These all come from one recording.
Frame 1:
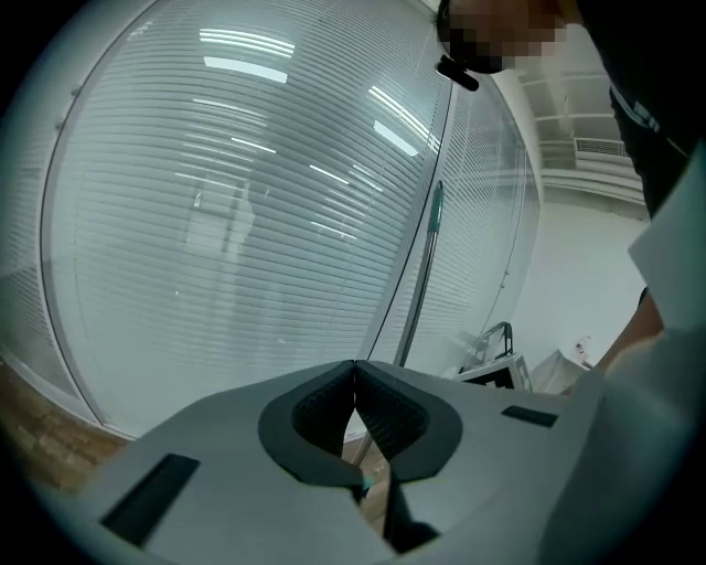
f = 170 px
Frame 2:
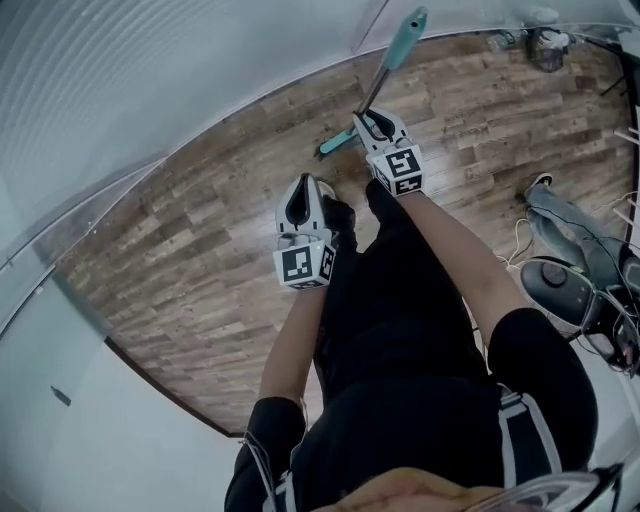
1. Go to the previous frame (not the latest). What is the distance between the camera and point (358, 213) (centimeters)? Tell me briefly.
37.8 cm, roughly.
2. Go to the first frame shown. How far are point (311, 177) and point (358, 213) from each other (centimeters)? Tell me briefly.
13.3 cm
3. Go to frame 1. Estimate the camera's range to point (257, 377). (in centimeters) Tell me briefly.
The camera is 39.0 cm from point (257, 377).
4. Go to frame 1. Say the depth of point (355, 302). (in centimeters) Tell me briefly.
Maybe 45.7 cm.
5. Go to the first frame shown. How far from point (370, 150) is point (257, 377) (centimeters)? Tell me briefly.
I get 66.0 cm.
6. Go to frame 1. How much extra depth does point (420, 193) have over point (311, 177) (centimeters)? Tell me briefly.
Roughly 12.7 cm farther from the camera.
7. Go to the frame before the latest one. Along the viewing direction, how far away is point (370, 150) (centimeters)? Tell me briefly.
33.9 cm.
